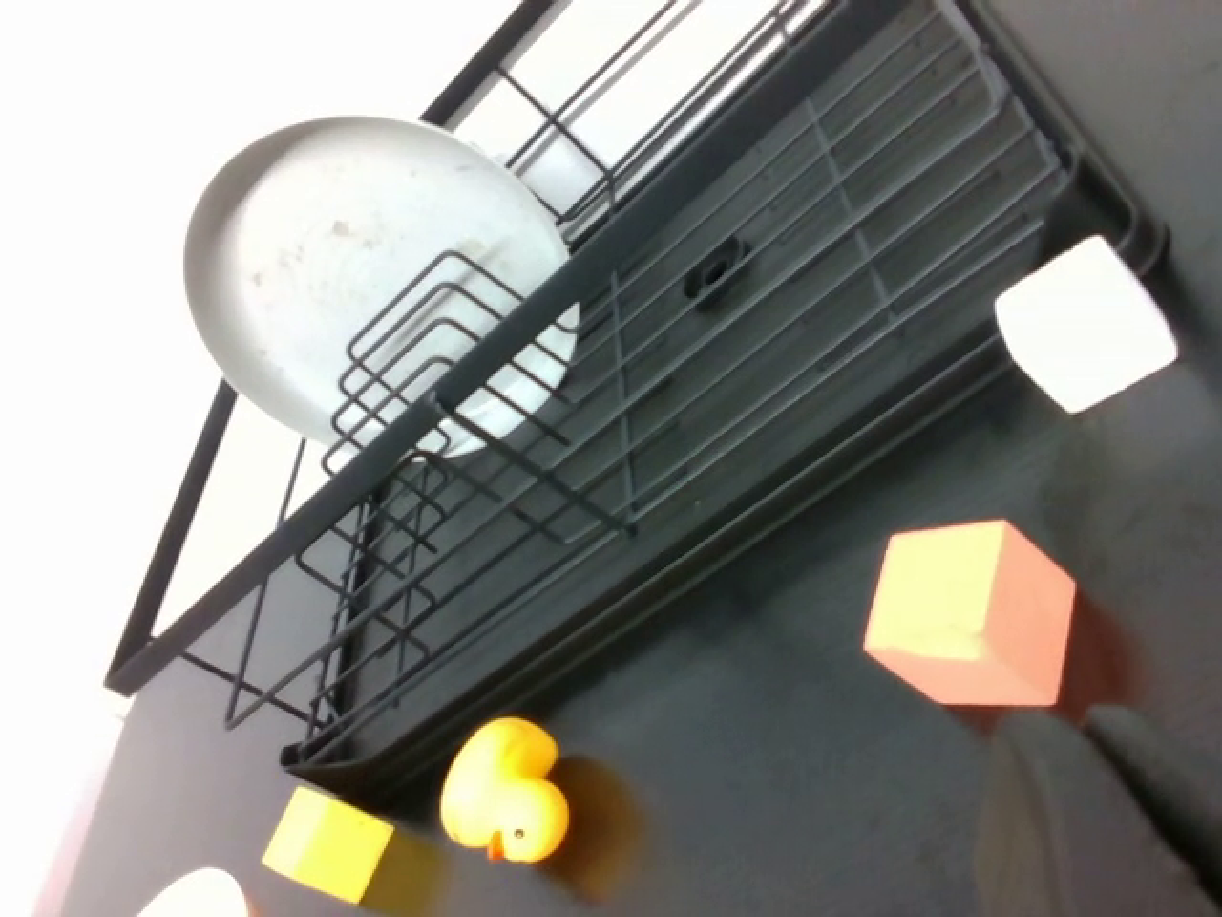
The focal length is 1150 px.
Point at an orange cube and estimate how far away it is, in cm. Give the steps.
Location: (963, 610)
Endpoints: (872, 595), (1070, 628)
Size in the image = sqrt((1070 - 872)^2 + (628 - 595)^2) = 201 px
True size: about 5.4 cm
Distance = focal length * true size / size in the image = 1150 * 5.4 / 201 = 30.9 cm
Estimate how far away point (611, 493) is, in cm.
52.2
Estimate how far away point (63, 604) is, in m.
0.88
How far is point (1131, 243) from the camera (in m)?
0.38
